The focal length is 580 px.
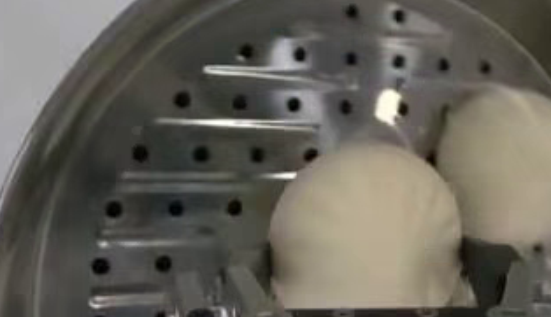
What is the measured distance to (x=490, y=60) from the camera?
286mm

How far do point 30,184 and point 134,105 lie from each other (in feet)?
0.251

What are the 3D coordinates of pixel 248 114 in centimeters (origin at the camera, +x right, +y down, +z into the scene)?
(-1.1, -2.0, 25.9)

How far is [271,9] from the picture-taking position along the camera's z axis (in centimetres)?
26.1

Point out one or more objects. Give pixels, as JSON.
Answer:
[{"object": "held bun", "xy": [367, 228]}]

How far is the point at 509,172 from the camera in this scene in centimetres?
24.7

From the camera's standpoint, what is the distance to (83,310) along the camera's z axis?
0.794ft

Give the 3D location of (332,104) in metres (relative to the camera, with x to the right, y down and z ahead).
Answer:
(0.027, -0.025, 0.267)

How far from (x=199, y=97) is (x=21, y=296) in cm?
10.2

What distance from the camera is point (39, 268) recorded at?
23.5 centimetres

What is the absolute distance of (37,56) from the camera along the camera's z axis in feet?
1.258

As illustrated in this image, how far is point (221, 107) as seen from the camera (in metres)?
0.256

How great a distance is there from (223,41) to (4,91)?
19.1 centimetres

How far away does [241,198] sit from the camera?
258 mm

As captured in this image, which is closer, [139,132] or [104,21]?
[139,132]

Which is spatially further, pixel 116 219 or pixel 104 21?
pixel 104 21

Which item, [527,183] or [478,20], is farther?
[478,20]

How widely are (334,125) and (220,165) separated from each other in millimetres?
55
